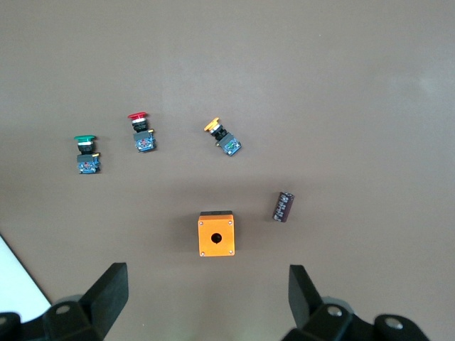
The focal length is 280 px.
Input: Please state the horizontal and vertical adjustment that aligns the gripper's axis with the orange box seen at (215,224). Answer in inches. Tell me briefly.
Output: It's 0.5 inches left and 3.6 inches down.
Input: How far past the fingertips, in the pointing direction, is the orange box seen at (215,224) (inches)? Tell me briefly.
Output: Around 15.2 inches forward.
